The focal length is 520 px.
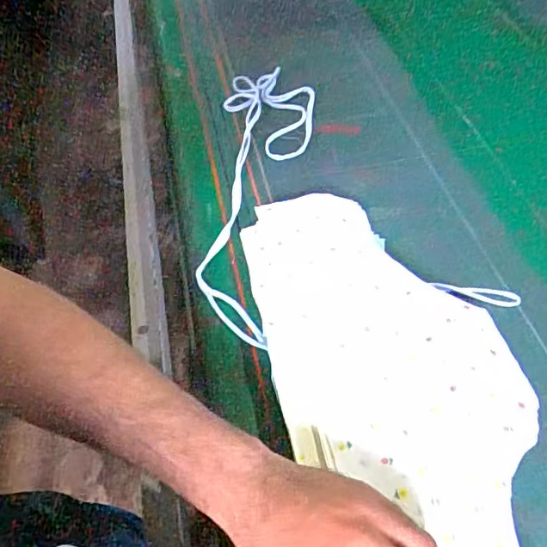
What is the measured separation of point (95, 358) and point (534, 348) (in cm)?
45.1

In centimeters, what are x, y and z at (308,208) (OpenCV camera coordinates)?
(3.9, -7.3, 58.4)

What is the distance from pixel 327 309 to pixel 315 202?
149 millimetres

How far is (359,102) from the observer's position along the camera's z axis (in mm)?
837

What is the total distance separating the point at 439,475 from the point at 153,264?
14.30 inches

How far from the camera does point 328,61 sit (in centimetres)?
82.4

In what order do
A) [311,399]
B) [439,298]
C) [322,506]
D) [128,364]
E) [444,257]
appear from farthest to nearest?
[444,257], [439,298], [311,399], [128,364], [322,506]

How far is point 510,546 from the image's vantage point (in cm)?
37.3

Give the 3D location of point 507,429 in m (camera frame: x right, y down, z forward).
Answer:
(0.193, 0.128, 0.430)

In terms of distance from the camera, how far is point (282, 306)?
511mm

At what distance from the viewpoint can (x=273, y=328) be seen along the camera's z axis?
49.6 cm

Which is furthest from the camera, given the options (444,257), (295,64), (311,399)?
(295,64)

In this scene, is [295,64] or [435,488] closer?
[435,488]

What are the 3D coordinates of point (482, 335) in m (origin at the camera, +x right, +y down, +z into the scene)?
(0.194, 0.058, 0.488)

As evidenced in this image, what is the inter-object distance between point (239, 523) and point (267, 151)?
0.53 metres

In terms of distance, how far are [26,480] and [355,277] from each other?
1.089 ft

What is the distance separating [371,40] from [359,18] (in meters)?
0.04

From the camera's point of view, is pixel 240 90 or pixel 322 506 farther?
pixel 240 90

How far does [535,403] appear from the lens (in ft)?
1.50

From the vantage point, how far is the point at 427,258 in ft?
2.11

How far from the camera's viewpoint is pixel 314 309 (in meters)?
0.50

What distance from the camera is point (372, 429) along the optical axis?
0.43 meters

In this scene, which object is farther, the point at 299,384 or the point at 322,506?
the point at 299,384
